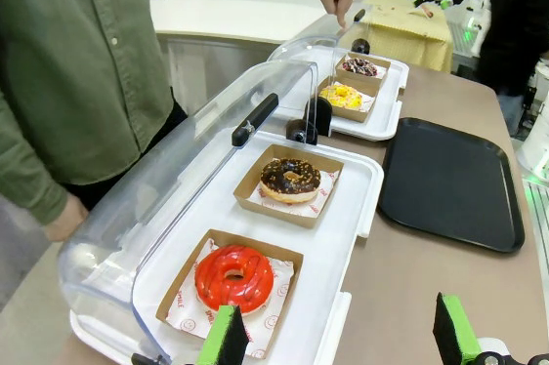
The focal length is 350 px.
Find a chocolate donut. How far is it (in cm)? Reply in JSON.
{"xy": [289, 181], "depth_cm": 56.5}
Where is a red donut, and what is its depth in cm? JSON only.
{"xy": [235, 274], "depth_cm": 43.3}
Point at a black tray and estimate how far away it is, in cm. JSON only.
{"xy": [447, 186], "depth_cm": 66.1}
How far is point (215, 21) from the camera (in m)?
1.106
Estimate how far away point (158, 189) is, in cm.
51.7
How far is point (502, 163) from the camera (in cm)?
74.8
